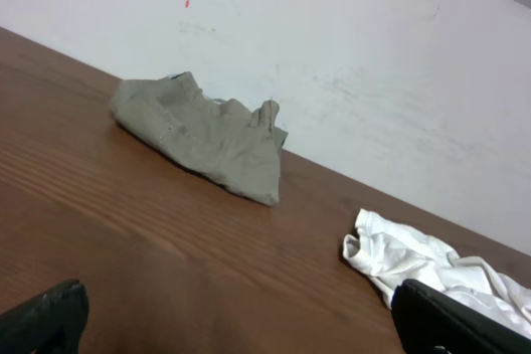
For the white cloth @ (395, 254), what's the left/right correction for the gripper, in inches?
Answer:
About 7.6 inches to the right.
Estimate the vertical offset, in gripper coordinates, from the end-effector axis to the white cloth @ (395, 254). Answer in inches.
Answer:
It's 7.5 inches down.
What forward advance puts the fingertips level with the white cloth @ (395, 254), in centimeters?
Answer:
25.9 centimeters from the fingertips.
